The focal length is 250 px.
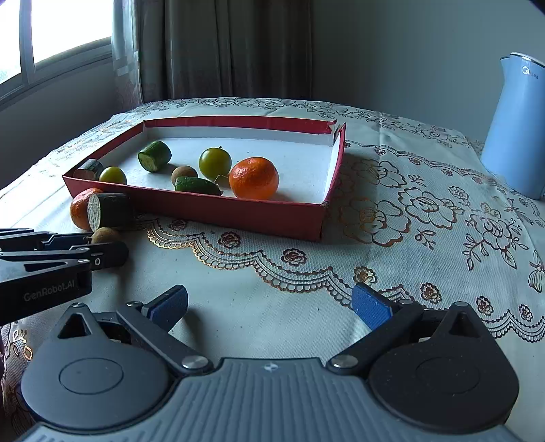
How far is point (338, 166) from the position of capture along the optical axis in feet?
0.712

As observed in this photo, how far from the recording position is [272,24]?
2.963 feet

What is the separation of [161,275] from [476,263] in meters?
0.259

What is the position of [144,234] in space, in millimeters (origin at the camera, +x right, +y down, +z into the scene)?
(-111, 7, 207)

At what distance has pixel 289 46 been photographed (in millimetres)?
1006

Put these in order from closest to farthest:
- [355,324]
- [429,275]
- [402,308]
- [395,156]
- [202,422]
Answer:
1. [202,422]
2. [402,308]
3. [355,324]
4. [429,275]
5. [395,156]

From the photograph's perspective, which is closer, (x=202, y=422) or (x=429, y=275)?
(x=202, y=422)

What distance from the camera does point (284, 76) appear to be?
1080 millimetres

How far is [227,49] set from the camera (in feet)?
2.591

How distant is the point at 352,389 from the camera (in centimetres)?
4.6

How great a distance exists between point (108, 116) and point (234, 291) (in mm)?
970

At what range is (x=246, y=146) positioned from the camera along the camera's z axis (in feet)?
1.082

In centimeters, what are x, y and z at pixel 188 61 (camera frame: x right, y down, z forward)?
(-28.3, -56.9, 71.3)

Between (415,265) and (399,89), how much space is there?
40.76 inches

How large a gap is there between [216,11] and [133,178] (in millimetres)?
825

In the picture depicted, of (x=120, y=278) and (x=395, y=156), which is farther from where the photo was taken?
(x=395, y=156)

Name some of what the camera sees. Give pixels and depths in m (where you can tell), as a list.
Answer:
- brown longan [104,235]: 0.171 m
- blue kettle [514,126]
- lace-patterned cloth [392,238]
- red tray [238,209]: 0.188 m

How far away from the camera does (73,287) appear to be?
100mm
